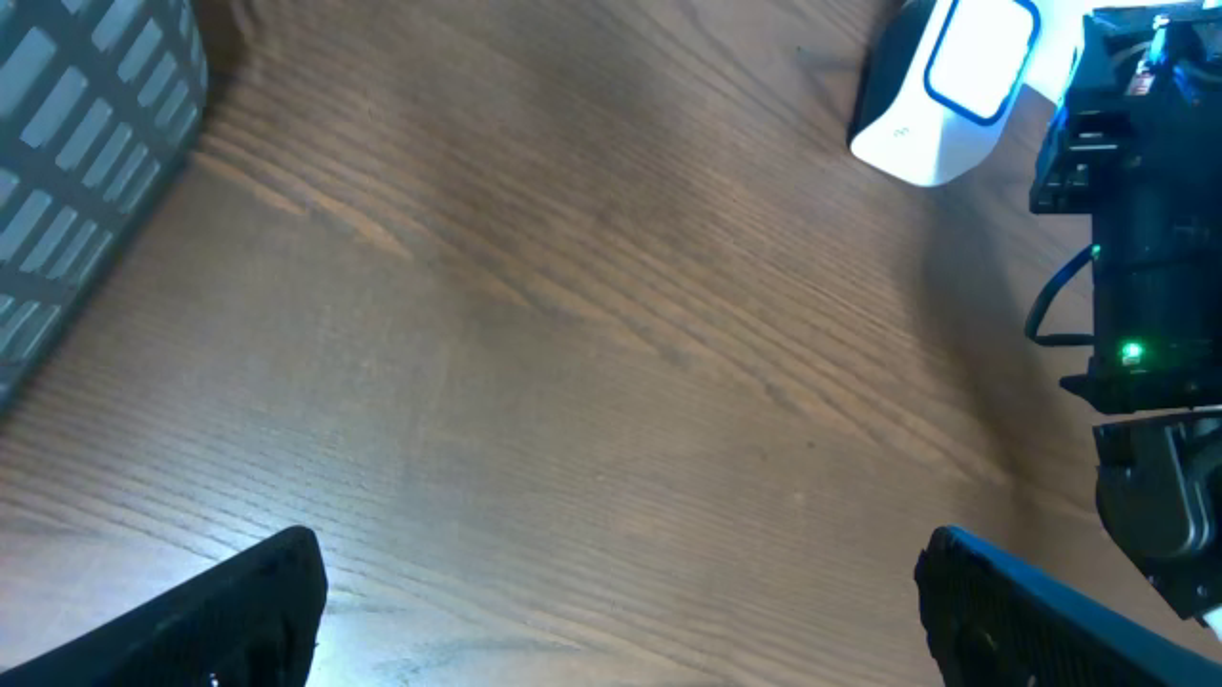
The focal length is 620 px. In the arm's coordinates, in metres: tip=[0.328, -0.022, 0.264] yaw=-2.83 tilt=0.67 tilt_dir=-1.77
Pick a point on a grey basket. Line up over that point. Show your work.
Grey basket: at (104, 65)
Where the gripper would land: (438, 454)
Error right in the image ≈ -0.124 m
Error up in the image ≈ 0.134 m
Image right, in the arm's axes = (cos(yaw), sin(yaw)) = (cos(-2.83), sin(-2.83)) = (-0.952, -0.307)
Image up, in the arm's axes = (-sin(yaw), cos(yaw)) = (0.307, -0.952)
Move = error right × image right + error up × image up = -0.124 × (-0.952, -0.307) + 0.134 × (0.307, -0.952) = (0.159, -0.090) m
New position = tip + move = (0.328, -0.022) + (0.159, -0.090) = (0.487, -0.112) m
Distance to move = √(0.159² + (-0.090)²) = 0.183 m
Lined up already (within 0.02 m)? 0.183 ≥ 0.02, so no
